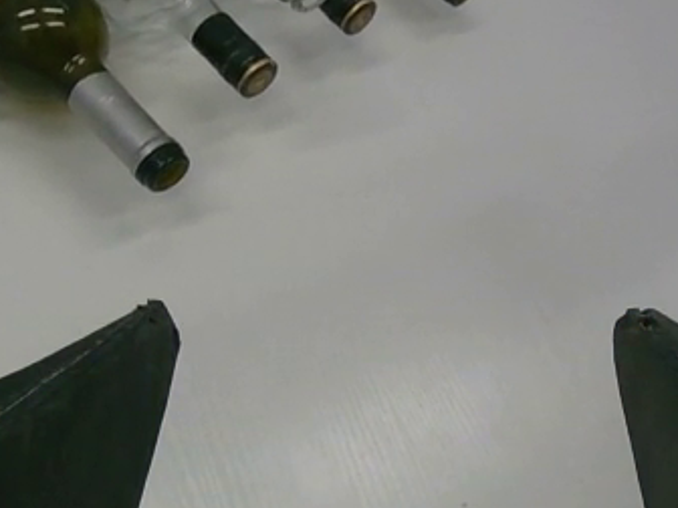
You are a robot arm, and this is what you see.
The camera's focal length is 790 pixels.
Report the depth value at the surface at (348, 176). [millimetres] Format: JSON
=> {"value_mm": 515}
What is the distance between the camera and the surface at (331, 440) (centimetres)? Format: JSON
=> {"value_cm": 43.1}
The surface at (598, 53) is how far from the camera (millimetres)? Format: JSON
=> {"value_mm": 630}
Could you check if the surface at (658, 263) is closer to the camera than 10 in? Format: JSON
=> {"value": false}
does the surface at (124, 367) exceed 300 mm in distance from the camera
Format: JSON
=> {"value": false}
